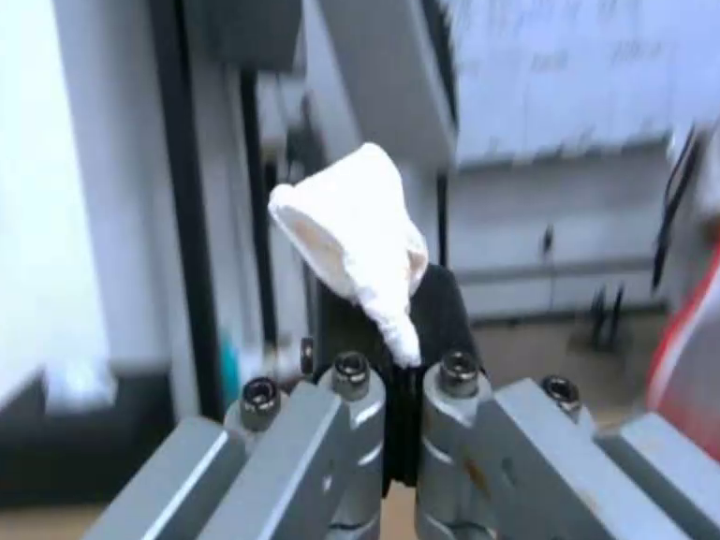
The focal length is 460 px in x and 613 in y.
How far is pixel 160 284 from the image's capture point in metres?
0.846

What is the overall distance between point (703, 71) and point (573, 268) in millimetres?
1047

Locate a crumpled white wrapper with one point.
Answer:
[358,234]

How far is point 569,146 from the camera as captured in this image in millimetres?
2654

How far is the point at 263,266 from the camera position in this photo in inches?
53.99

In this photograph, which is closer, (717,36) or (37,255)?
(37,255)

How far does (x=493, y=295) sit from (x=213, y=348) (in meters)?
2.391

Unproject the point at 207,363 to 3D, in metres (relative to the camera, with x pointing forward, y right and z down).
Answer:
(0.843, -0.288, 0.132)

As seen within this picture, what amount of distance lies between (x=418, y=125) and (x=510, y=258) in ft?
5.329

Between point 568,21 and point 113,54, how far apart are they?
8.156 ft

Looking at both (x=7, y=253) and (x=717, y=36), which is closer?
(x=7, y=253)

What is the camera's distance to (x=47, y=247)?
2.084 ft

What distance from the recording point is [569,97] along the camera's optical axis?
2596 millimetres

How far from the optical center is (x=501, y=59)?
2537 millimetres

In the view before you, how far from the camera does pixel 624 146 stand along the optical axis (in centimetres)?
266.6

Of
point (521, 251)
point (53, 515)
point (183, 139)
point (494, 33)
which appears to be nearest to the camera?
point (53, 515)

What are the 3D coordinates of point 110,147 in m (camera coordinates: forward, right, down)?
(0.677, -0.387, -0.142)

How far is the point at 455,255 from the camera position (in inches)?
115.06
